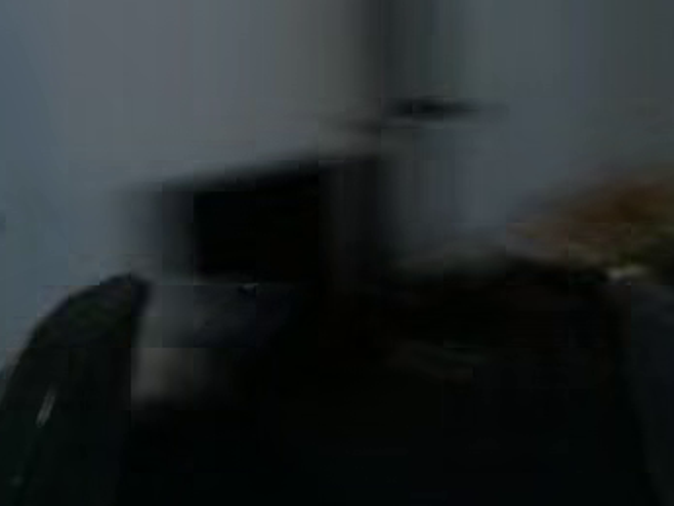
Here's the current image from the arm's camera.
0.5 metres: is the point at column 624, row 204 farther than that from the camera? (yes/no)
Yes
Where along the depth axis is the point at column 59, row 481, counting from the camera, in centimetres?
7.7 centimetres
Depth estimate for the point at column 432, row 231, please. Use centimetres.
81.0 centimetres
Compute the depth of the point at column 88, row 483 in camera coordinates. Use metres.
0.086 metres
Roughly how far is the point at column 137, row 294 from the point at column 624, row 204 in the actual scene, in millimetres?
890 millimetres
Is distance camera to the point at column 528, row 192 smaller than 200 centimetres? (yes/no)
Yes
